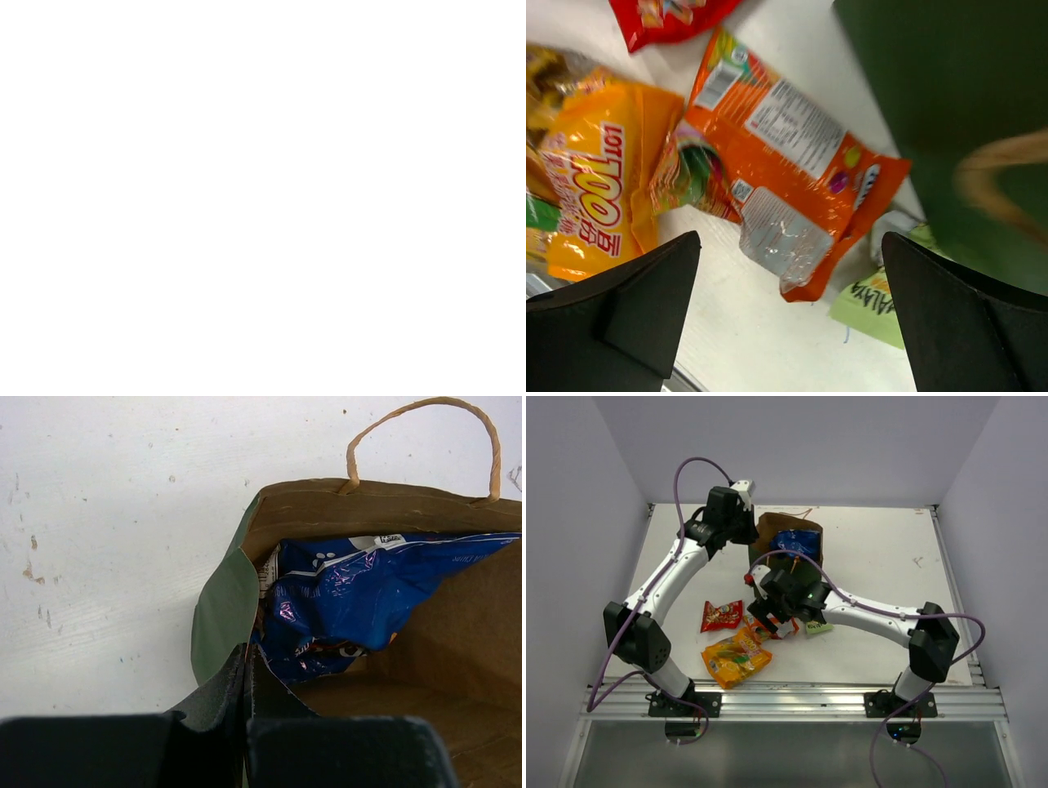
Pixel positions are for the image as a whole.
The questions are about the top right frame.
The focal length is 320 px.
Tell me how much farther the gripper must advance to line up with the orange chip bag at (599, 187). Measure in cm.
3.8 centimetres.

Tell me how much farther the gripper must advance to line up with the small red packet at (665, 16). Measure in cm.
12.8 centimetres.

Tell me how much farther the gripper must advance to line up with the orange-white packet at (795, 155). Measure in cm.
7.7 centimetres.

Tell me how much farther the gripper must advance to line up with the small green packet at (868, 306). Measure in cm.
1.5 centimetres.

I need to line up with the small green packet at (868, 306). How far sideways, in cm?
6.0 centimetres to the right.

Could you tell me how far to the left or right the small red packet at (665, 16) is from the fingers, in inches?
3.0 inches to the left.

